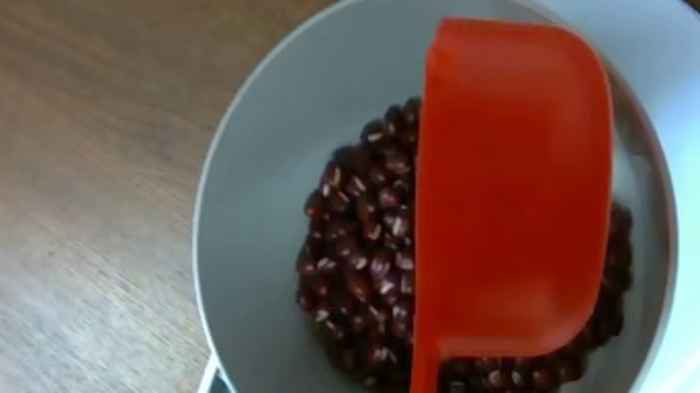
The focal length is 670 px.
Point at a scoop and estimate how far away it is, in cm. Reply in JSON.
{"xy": [512, 164], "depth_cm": 9.9}
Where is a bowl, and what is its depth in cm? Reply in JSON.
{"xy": [344, 66], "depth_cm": 17.3}
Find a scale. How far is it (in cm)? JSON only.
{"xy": [672, 56], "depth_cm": 16.9}
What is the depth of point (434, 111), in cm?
9.9
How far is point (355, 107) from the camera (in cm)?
18.9
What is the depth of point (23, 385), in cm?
33.5
